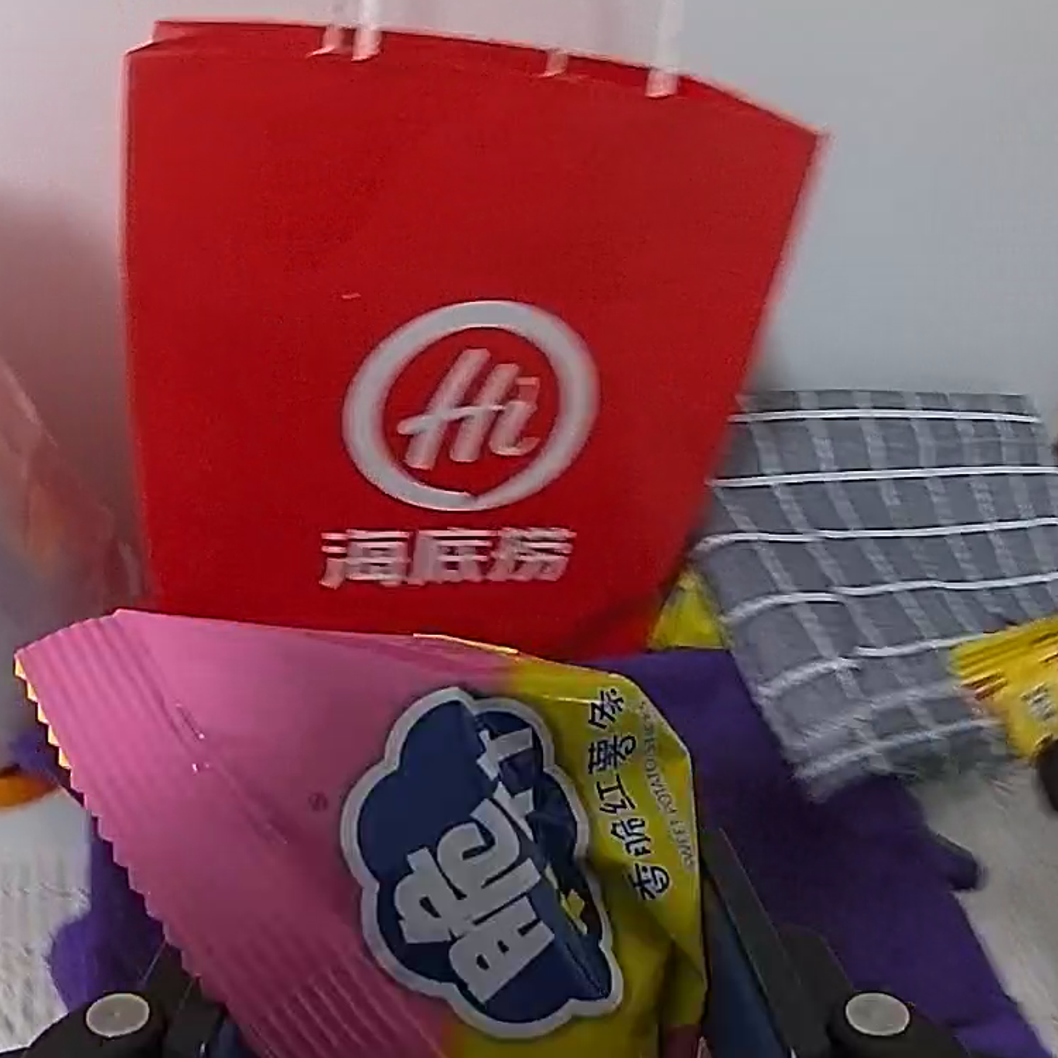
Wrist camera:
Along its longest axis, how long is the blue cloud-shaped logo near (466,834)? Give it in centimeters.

About 3.8 centimeters.

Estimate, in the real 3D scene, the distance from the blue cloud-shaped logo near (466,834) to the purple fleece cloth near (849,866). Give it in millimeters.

Looks like 320 millimeters.

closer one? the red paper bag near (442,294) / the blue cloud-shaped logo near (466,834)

That's the blue cloud-shaped logo.

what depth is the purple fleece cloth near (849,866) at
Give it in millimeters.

351 millimeters or so.

